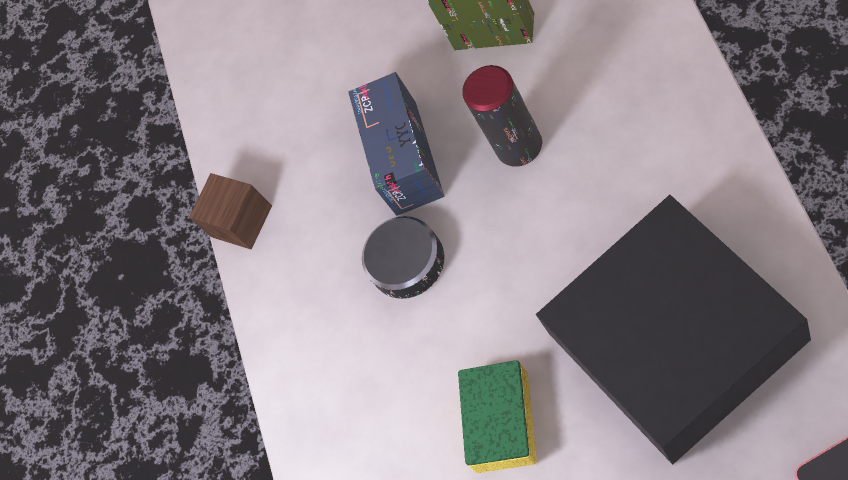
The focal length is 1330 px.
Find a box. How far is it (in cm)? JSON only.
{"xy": [395, 144], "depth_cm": 142.8}
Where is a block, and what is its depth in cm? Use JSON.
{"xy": [230, 211], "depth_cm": 147.9}
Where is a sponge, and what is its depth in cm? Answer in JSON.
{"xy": [496, 417], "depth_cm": 130.5}
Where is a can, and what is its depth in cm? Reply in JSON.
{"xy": [502, 115], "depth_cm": 135.2}
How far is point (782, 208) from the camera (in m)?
1.337
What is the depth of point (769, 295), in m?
1.243
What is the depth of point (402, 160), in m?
1.417
